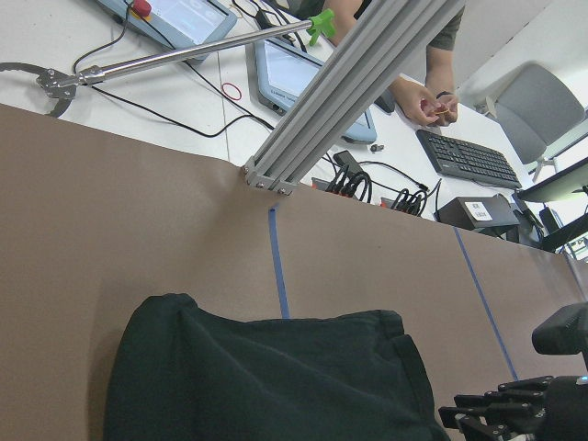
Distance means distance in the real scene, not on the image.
distance from the spot at pixel (514, 310) to the spot at pixel (138, 359) is roughly 0.653 meters
The spot at pixel (376, 330) sits 0.521 meters from the camera.
The depth at the spot at pixel (218, 219) is 0.483 meters.
The Euclidean distance from the spot at pixel (277, 261) to the spot at pixel (218, 219) measures 0.085 meters.
How much farther the spot at pixel (514, 310) is than the spot at pixel (277, 261) from the camera: 0.244 meters.
The distance from the camera to the spot at pixel (220, 404) is 0.349 meters.
The estimated depth of the spot at pixel (138, 359) from the camera is 0.335 meters.
The distance from the camera to the spot at pixel (406, 135) is 1.121 meters.
